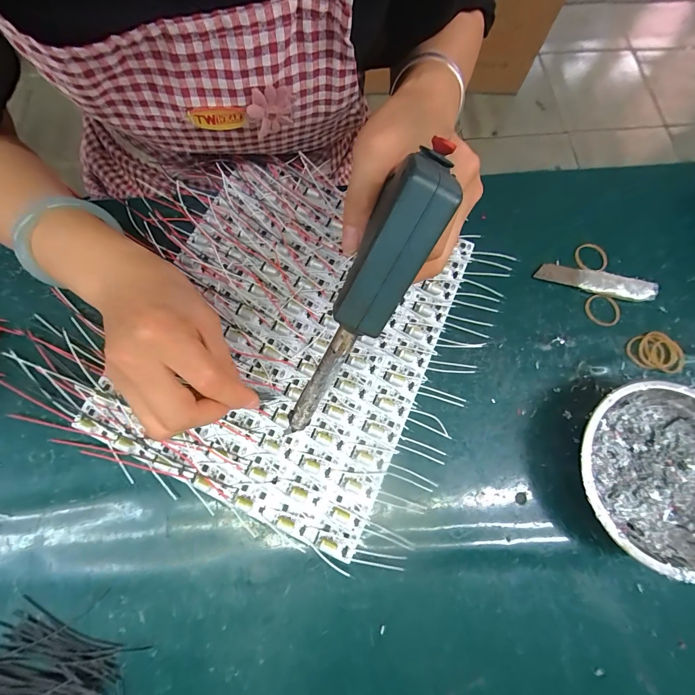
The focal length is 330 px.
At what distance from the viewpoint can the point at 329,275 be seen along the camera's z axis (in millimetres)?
302

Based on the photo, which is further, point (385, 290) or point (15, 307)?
point (15, 307)

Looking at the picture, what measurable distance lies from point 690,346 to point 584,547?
20.4 cm

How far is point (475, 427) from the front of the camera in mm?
275

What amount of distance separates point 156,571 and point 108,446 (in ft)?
0.329

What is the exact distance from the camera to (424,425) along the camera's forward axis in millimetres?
272

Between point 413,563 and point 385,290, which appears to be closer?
point 385,290

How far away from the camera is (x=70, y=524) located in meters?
0.249

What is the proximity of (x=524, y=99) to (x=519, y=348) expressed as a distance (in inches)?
67.00

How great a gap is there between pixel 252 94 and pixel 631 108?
1862mm

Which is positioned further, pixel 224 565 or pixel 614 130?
pixel 614 130

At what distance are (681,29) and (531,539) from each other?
2.318 metres

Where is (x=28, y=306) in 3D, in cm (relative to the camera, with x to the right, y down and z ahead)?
(-27.6, -3.5, 28.9)

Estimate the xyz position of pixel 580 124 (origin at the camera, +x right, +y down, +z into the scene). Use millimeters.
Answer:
(970, -931, 1391)

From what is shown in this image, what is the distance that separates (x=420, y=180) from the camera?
13.8 centimetres

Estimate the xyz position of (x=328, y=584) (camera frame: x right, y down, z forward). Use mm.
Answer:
(-14, 172, 242)

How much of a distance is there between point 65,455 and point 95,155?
1.137 ft

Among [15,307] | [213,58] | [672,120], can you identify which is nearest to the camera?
[213,58]

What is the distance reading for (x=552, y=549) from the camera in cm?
24.9

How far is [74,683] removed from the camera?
0.716ft

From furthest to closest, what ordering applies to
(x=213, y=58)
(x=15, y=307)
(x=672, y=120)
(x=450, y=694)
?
(x=672, y=120)
(x=15, y=307)
(x=450, y=694)
(x=213, y=58)

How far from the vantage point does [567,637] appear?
0.771 ft

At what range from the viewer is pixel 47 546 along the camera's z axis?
9.61 inches
